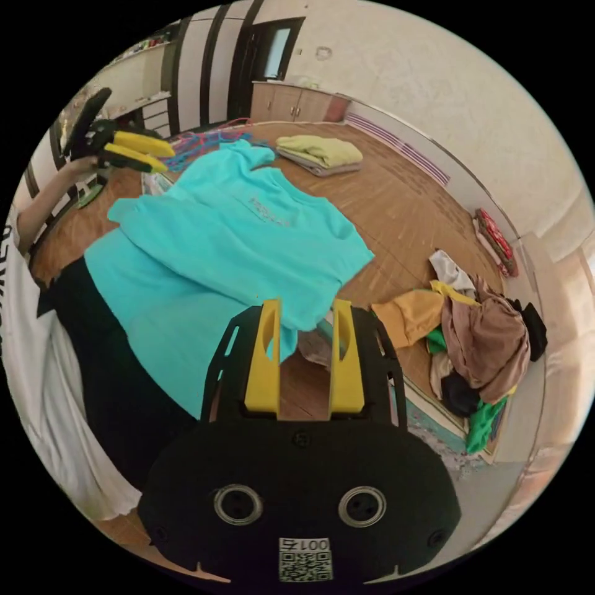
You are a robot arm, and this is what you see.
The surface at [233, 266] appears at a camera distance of 27 cm.
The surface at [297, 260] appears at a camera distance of 31 cm.
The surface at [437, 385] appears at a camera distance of 32 cm.
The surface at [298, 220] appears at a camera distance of 38 cm.
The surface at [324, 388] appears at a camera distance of 79 cm.
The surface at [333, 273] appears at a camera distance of 30 cm.
